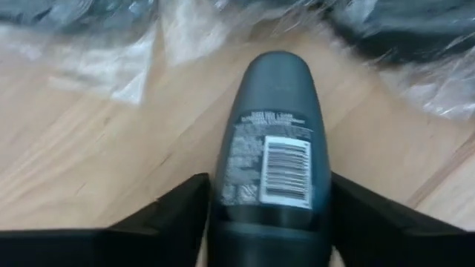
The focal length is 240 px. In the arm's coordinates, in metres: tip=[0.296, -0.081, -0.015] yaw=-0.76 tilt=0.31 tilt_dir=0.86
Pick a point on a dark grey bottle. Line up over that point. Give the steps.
Dark grey bottle: at (274, 155)
Spot straight below the gripper: (261, 178)
Gap right in the picture: about 0.002 m
Gap up in the picture: about 0.013 m
Picture right, in the arm's axes = (cos(yaw), sin(yaw)) = (cos(-0.76), sin(-0.76)) = (0.725, -0.689)
Picture up, in the arm's axes = (-sin(yaw), cos(yaw)) = (0.689, 0.725)
Move = gap right * picture right + gap up * picture up = 0.002 * (0.725, -0.689) + 0.013 * (0.689, 0.725) = (0.010, 0.008) m
Goal = tip + move = (0.296, -0.081) + (0.010, 0.008) = (0.306, -0.073) m
Length of the move = sqrt(0.010^2 + 0.008^2) = 0.013 m
Lined up already (within 0.02 m)? 0.013 < 0.02, so yes
